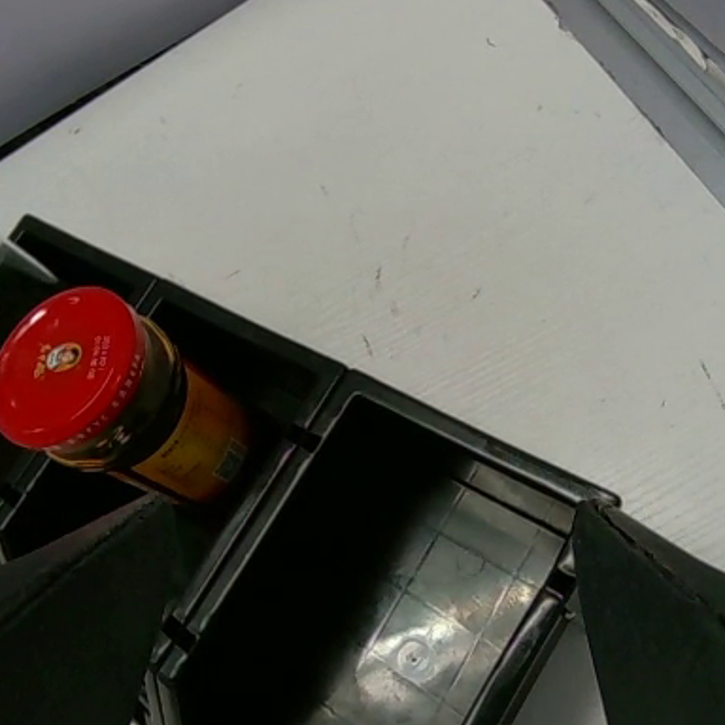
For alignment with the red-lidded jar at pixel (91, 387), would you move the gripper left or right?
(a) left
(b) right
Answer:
a
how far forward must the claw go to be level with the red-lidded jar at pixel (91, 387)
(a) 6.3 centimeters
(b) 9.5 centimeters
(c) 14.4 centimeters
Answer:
b
